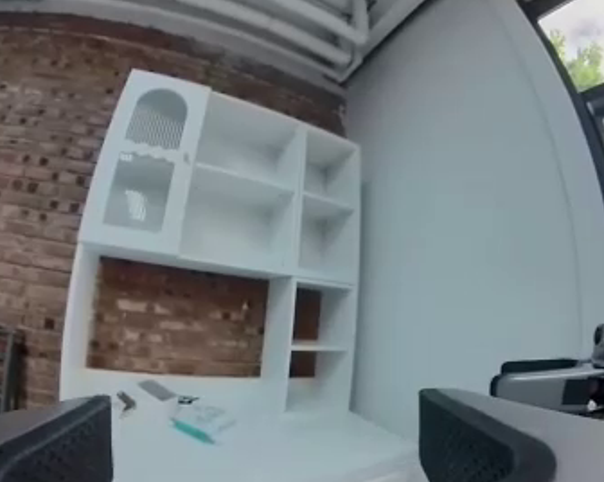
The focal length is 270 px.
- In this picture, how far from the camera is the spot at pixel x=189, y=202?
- 106cm
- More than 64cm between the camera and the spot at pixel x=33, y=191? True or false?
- true
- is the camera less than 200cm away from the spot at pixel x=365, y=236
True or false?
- true
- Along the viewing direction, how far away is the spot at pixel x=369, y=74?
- 160cm
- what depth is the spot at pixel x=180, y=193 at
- 80cm
